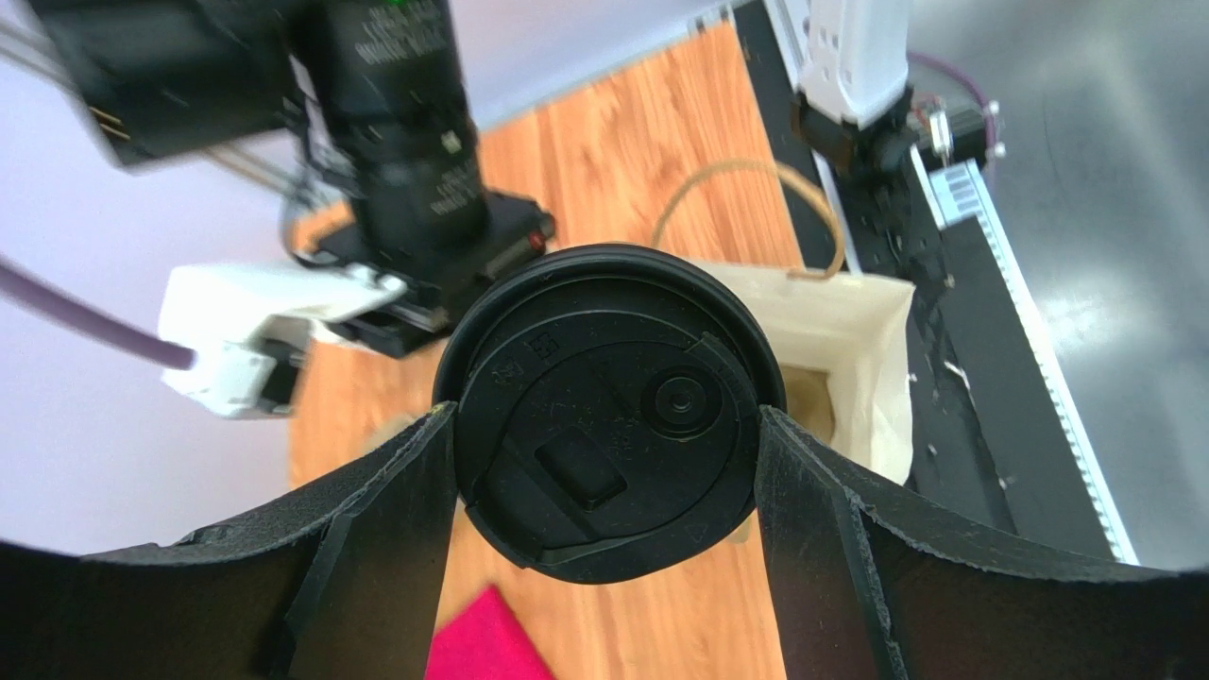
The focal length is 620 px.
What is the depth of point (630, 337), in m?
0.13
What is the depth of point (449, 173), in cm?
24.2
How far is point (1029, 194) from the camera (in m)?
0.53
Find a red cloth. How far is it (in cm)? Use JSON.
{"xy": [485, 650], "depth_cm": 62.5}
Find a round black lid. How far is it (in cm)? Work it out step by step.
Position in the image: (606, 374)
Endpoints: (553, 254), (669, 565)
Apparent size = sqrt((669 - 553)**2 + (565 - 254)**2) = 332 px
True size ~ 7.9 cm
Depth = focal length * true size / apparent size = 620 * 7.9 / 332 = 14.8 cm
